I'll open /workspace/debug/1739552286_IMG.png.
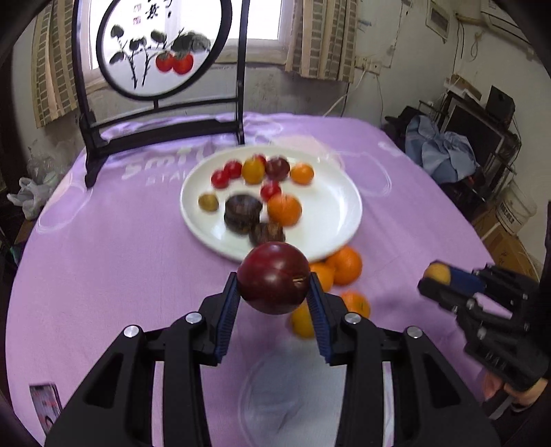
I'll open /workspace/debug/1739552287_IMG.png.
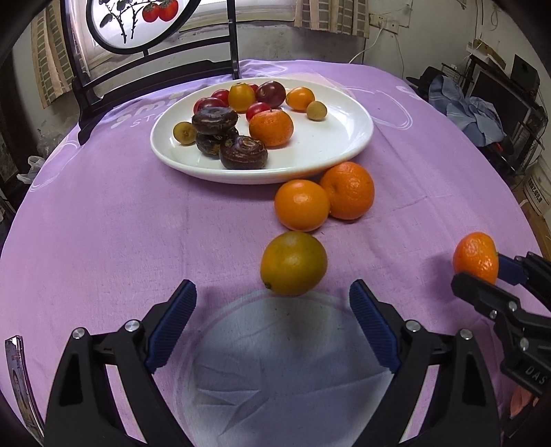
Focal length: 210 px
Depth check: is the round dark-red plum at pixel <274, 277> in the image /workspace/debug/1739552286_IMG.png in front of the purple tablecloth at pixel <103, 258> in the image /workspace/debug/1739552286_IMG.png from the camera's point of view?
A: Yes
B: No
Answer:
A
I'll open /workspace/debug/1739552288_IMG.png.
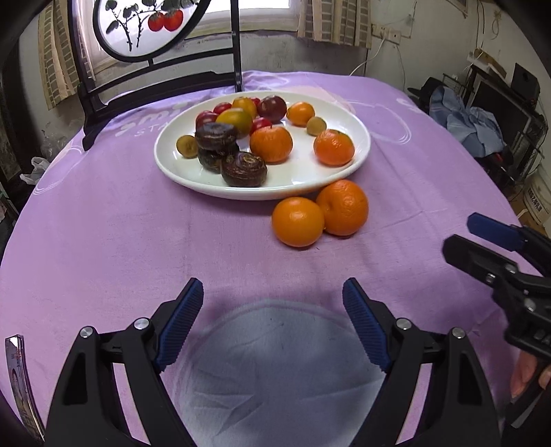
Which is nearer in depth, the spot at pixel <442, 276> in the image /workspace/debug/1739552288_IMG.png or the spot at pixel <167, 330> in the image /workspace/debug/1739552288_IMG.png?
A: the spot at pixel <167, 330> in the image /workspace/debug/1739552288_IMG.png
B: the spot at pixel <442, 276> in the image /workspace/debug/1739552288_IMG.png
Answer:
A
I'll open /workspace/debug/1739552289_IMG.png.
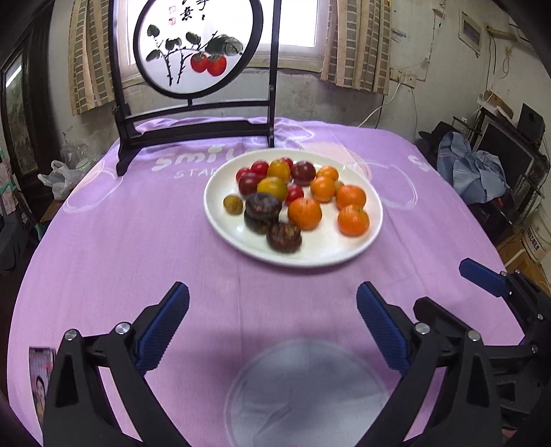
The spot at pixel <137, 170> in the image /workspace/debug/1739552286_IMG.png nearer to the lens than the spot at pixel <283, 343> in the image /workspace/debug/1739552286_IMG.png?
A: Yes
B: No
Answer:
B
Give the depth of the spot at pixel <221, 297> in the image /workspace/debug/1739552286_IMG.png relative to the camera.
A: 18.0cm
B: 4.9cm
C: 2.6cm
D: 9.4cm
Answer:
D
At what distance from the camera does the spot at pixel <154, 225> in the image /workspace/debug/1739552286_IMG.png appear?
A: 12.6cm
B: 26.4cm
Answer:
B
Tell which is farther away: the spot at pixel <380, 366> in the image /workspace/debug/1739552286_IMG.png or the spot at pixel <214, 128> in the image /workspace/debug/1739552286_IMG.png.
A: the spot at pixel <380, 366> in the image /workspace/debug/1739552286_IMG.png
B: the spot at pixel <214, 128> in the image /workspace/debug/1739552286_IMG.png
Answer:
B
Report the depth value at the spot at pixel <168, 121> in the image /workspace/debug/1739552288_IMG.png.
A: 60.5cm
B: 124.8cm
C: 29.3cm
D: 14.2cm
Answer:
C
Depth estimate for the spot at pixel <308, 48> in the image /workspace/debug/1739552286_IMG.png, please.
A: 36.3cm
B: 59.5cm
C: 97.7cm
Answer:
B
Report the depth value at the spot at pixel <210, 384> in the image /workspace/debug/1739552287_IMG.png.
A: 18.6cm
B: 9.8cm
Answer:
B
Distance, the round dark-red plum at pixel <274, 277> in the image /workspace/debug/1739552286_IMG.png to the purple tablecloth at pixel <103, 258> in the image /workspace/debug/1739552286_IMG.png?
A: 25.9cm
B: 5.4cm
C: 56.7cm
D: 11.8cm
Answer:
A
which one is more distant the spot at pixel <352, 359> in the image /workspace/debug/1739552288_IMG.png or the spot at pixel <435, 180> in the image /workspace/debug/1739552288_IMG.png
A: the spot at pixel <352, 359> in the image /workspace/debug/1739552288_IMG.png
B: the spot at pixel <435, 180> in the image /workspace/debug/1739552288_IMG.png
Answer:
B
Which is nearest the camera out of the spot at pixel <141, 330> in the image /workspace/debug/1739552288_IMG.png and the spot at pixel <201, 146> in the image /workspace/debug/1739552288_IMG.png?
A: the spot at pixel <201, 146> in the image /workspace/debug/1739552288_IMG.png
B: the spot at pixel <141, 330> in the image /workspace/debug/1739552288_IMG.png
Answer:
B
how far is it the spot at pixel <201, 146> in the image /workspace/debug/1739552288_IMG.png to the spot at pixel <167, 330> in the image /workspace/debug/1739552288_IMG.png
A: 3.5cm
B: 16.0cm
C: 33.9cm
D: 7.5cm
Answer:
B
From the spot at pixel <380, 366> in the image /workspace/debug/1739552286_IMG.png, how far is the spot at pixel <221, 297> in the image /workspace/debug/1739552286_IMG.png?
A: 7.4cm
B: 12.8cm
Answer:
A
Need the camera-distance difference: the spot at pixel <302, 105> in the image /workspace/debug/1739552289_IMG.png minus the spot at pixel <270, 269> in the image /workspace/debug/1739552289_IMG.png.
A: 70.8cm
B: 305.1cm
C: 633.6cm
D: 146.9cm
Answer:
A
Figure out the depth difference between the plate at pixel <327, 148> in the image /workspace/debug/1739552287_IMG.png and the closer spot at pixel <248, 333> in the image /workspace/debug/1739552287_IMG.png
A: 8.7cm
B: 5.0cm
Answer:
A
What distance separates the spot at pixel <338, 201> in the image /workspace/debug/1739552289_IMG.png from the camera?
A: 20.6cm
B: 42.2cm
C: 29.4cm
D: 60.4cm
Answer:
C
